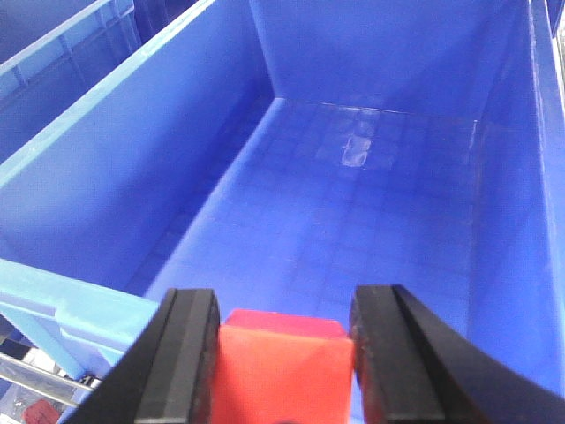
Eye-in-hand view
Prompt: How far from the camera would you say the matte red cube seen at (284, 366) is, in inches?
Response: 4 in.

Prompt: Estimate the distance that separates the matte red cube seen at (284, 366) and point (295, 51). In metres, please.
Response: 0.54 m.

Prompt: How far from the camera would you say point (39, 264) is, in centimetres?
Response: 32 cm.

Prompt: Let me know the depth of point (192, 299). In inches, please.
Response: 4 in.

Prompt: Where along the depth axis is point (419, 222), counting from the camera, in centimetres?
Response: 45 cm.

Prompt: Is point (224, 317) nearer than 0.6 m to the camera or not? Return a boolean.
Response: True

